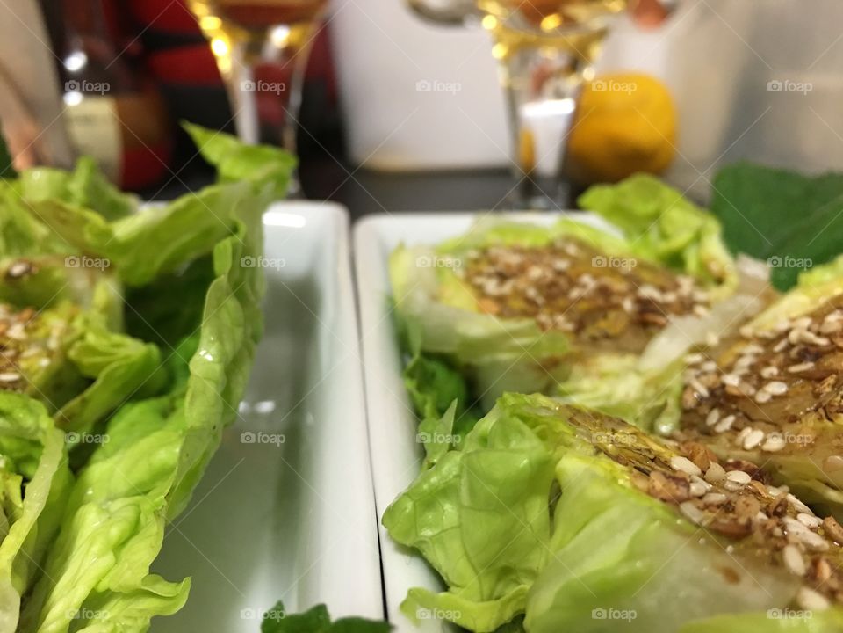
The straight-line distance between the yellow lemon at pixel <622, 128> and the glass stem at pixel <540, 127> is 3.8 cm.
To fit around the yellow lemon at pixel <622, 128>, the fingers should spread 6.1 cm.
